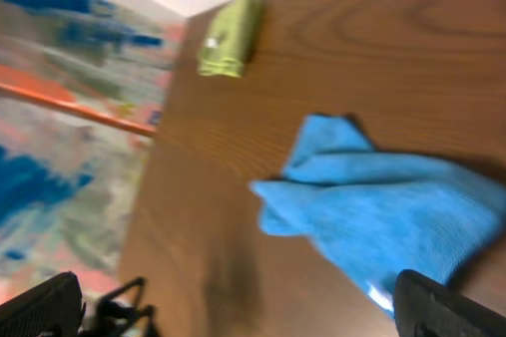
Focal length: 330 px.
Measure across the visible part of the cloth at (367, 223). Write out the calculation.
True size: about 13.7 cm
Edges: (339, 268), (412, 155)
Size in the image = sqrt((412 - 339)^2 + (268 - 155)^2) = 135 px
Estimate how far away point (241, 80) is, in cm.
61.4
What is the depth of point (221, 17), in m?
0.653
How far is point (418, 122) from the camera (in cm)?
32.1
